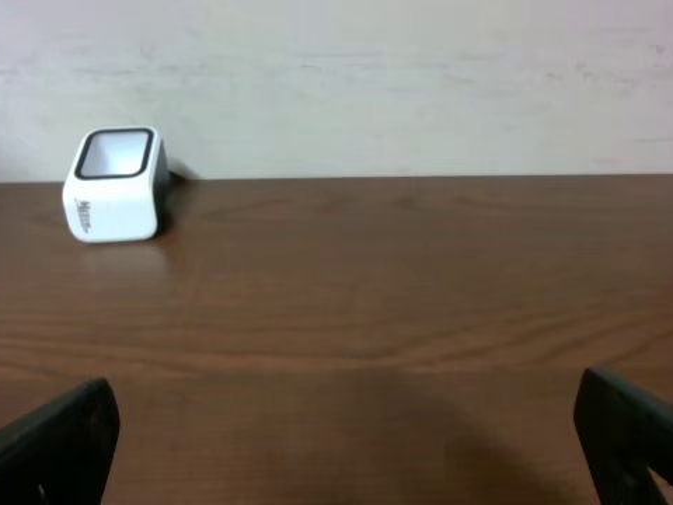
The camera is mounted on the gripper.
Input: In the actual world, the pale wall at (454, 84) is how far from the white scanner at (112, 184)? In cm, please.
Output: approx. 40.5 centimeters
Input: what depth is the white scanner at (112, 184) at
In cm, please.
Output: approx. 44.8 centimeters
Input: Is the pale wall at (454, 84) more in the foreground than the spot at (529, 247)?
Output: no
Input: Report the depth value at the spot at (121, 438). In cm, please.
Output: approx. 27.6 centimeters
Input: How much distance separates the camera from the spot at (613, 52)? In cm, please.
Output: approx. 53.7 centimeters
